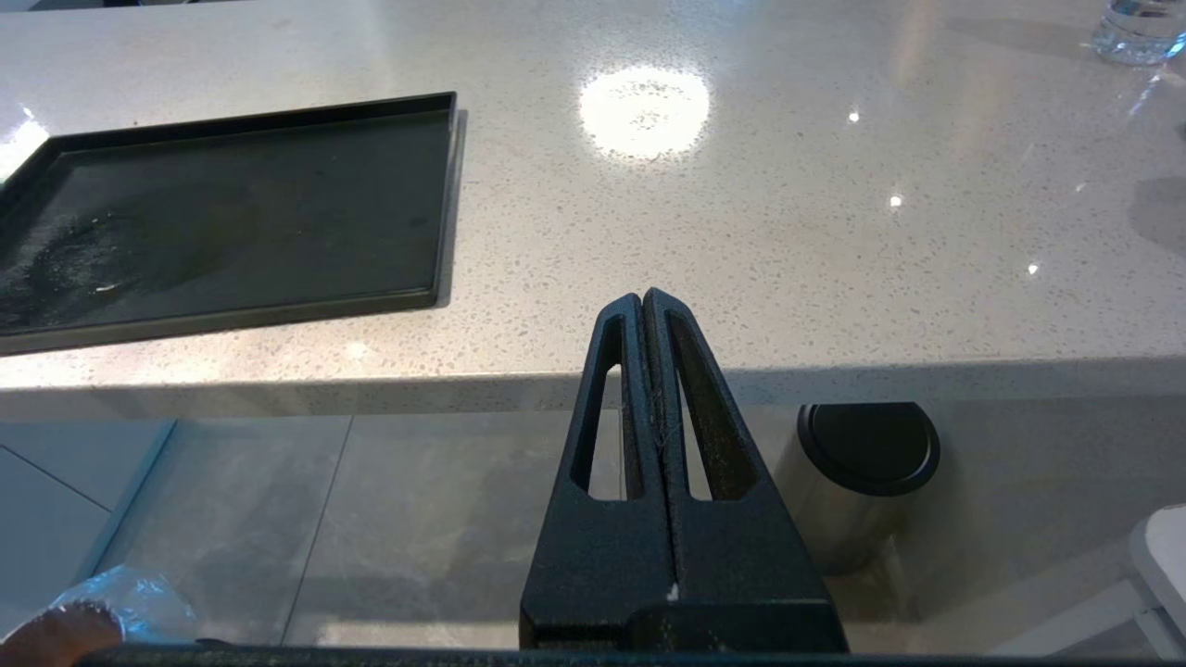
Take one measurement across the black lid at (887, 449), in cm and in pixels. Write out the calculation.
Real span ≈ 18.1 cm
Endpoints: (803, 449), (939, 449)
Apparent span = 939 - 803 = 136 px
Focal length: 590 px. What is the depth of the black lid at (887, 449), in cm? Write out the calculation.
Depth = focal length × real span / apparent span = 590 × 18.1 / 136 = 78.5 cm
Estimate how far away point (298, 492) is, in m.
1.112
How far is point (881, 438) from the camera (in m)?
0.806
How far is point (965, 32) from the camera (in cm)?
52.6
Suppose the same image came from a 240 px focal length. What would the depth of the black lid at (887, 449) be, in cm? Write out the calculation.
Depth = focal length × real span / apparent span = 240 × 18.1 / 136 = 31.9 cm
